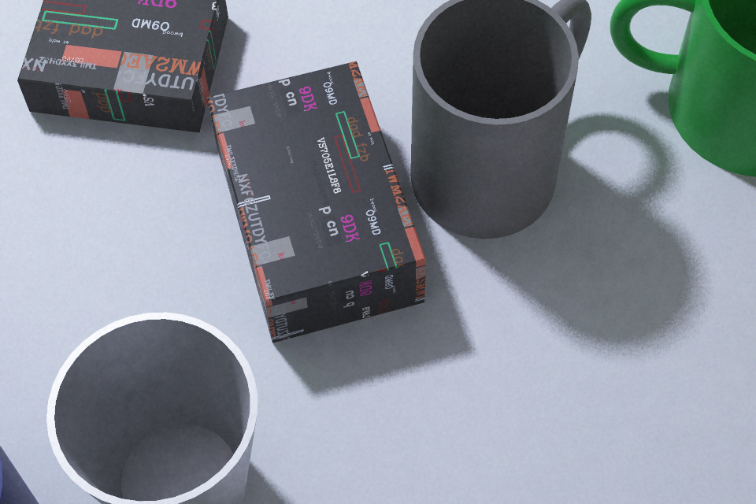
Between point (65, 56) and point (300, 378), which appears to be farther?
point (65, 56)

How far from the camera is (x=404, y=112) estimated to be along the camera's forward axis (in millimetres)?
746

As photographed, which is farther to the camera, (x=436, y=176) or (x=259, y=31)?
(x=259, y=31)

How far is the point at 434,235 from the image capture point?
0.71m

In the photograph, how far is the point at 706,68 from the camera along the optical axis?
683 mm

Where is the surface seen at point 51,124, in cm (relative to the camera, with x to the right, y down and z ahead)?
(-16.7, -6.6, 74.5)

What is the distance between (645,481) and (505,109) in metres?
0.20

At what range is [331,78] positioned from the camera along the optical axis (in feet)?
2.31

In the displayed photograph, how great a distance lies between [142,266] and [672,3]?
283 millimetres

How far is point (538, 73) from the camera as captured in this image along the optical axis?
691 mm

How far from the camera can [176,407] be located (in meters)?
0.65

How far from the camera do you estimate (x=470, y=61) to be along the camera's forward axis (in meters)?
0.70

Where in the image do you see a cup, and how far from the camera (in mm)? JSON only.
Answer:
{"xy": [155, 413], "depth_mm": 650}

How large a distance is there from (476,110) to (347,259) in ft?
0.42

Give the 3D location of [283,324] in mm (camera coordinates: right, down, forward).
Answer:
(-43, 33, 670)

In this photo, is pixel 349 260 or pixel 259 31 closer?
pixel 349 260

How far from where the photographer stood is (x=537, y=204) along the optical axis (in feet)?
2.30

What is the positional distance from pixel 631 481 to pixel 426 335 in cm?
11.6
